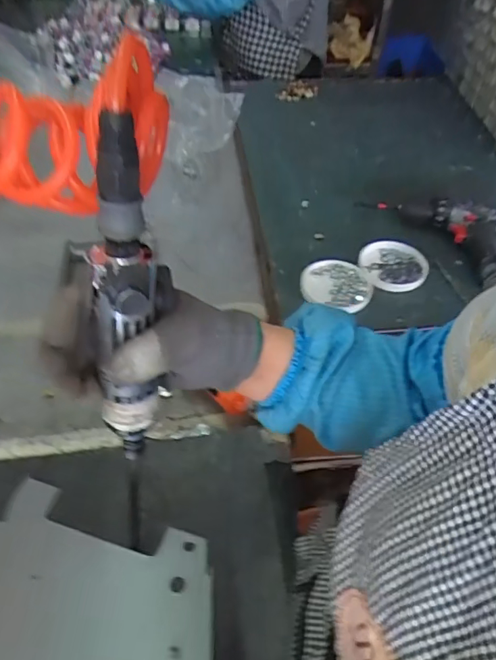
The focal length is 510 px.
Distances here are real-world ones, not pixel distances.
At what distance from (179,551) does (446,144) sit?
3.612 ft

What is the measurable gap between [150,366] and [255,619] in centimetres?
31.6

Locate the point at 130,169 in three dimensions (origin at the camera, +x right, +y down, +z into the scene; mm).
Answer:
(-60, -83, 263)

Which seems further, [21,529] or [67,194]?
[21,529]

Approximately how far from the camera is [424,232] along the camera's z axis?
887mm

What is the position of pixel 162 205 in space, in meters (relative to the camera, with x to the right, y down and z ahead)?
(-0.147, -0.215, 0.882)

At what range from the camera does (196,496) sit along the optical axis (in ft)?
1.829

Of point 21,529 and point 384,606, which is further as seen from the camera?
point 21,529

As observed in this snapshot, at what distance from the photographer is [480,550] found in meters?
0.220

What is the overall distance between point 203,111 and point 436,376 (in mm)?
1038

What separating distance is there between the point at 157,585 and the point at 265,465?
9.35 inches

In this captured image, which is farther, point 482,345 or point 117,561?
point 117,561

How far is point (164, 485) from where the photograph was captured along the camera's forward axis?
565mm

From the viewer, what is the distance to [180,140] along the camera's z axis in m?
1.094

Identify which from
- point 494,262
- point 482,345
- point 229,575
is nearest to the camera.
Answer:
point 482,345

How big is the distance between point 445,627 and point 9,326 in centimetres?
65.2

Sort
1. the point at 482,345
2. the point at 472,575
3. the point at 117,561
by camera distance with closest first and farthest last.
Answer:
the point at 472,575 → the point at 482,345 → the point at 117,561

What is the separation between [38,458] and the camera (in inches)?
23.27

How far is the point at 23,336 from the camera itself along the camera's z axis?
2.296 ft

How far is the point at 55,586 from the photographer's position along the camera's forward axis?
351 mm

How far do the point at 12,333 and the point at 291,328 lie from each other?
458 millimetres

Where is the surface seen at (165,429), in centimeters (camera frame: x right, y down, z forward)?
(-9.9, 11.9, 61.0)

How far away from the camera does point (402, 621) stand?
9.47 inches
